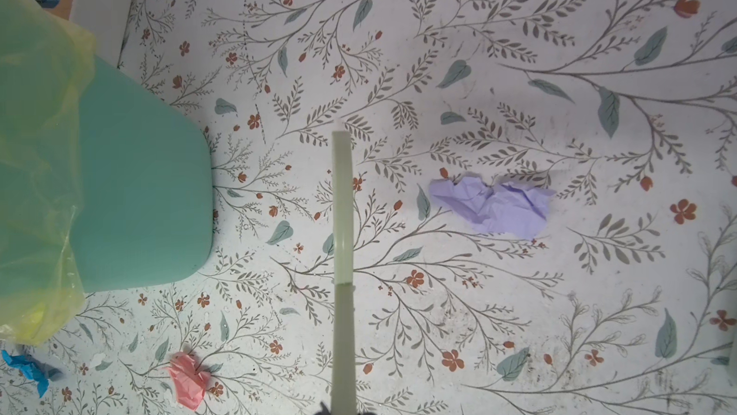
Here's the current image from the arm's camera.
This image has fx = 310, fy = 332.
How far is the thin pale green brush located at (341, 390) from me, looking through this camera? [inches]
About 3.5 inches.
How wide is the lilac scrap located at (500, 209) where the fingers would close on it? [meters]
About 0.037 meters.
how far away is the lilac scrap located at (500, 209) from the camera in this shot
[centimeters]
About 26.3 centimeters.
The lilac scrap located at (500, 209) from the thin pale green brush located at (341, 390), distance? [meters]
About 0.228 meters.
